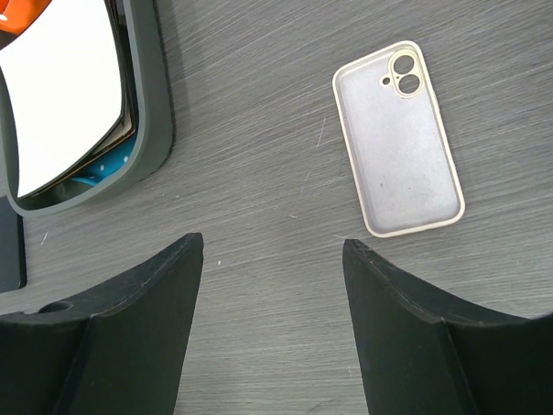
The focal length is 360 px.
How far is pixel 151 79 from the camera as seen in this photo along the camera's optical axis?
0.37m

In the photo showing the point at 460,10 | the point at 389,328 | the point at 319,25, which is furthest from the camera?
the point at 319,25

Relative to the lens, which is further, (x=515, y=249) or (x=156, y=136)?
(x=156, y=136)

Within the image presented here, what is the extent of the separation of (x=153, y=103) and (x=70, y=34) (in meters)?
0.15

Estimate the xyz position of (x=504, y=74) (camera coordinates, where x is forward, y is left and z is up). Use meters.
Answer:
(0.261, -0.169, 0.098)

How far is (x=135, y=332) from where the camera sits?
0.268 feet

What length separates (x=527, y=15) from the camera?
256 mm

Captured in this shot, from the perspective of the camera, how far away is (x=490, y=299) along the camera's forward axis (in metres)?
0.26

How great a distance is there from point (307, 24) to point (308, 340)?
294 mm

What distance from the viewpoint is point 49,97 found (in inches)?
16.42

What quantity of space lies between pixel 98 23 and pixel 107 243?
0.829 ft

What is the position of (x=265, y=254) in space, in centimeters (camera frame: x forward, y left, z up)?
(34.7, 1.1, -4.5)

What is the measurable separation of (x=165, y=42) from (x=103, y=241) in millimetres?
256

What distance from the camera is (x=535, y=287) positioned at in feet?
0.81

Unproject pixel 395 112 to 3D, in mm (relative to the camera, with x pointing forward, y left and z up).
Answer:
(294, -98, 79)

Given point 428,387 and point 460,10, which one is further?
point 460,10

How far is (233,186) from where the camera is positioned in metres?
0.37

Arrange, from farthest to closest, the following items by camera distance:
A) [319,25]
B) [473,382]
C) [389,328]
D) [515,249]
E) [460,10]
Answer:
[319,25] → [460,10] → [515,249] → [389,328] → [473,382]

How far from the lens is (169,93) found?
0.41m

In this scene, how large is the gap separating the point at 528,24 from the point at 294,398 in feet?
1.17

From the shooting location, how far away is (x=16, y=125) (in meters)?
0.45

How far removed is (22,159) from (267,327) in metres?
0.37

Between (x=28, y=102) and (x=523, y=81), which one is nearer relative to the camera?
(x=523, y=81)
